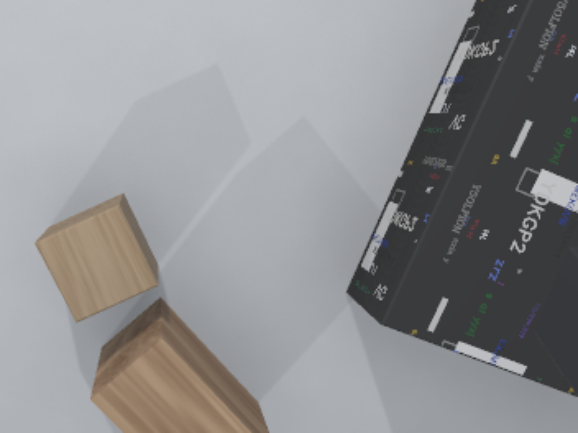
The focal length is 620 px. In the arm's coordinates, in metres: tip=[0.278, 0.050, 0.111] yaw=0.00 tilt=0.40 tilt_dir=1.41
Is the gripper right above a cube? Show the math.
Cube: pixel (99, 258)
Where the gripper would land: (197, 193)
Gap right in the picture ≈ -0.037 m
Gap up in the picture ≈ -0.018 m
Picture right, in the arm's axes = (cos(yaw), sin(yaw)) = (cos(0.00), sin(0.00)) = (1.000, 0.000)
Picture up, in the arm's axes = (-sin(yaw), cos(yaw)) = (0.000, 1.000)
Move = gap right × picture right + gap up × picture up = -0.037 × (1.000, 0.000) + (-0.018) × (0.000, 1.000) = (-0.037, -0.018) m
Goal = tip + move = (0.278, 0.050) + (-0.037, -0.018) = (0.241, 0.032) m
Length of the move = √((-0.037)² + (-0.018)²) = 0.041 m
Lined up (within 0.02 m)? 0.041 ≥ 0.02, so no
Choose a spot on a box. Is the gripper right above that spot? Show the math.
Box: pixel (562, 150)
Where the gripper would land: (197, 193)
Gap right in the picture ≈ 0.122 m
Gap up in the picture ≈ 0.019 m
Picture right, in the arm's axes = (cos(yaw), sin(yaw)) = (cos(0.00), sin(0.00)) = (1.000, 0.000)
Picture up, in the arm's axes = (-sin(yaw), cos(yaw)) = (0.000, 1.000)
Move = gap right × picture right + gap up × picture up = 0.122 × (1.000, 0.000) + 0.019 × (0.000, 1.000) = (0.122, 0.019) m
Goal = tip + move = (0.278, 0.050) + (0.122, 0.019) = (0.400, 0.069) m
Length of the move = √(0.122² + 0.019²) = 0.123 m
Lined up (within 0.02 m)? 0.123 ≥ 0.02, so no
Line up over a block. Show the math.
Block: pixel (184, 409)
Where the gripper would land: (197, 193)
Gap right in the picture ≈ -0.008 m
Gap up in the picture ≈ -0.069 m
Picture right, in the arm's axes = (cos(yaw), sin(yaw)) = (cos(0.00), sin(0.00)) = (1.000, 0.000)
Picture up, in the arm's axes = (-sin(yaw), cos(yaw)) = (0.000, 1.000)
Move = gap right × picture right + gap up × picture up = -0.008 × (1.000, 0.000) + (-0.069) × (0.000, 1.000) = (-0.008, -0.069) m
Goal = tip + move = (0.278, 0.050) + (-0.008, -0.069) = (0.270, -0.019) m
Length of the move = √((-0.008)² + (-0.069)²) = 0.069 m
Lined up to begin with (within 0.02 m)? 0.069 ≥ 0.02, so no
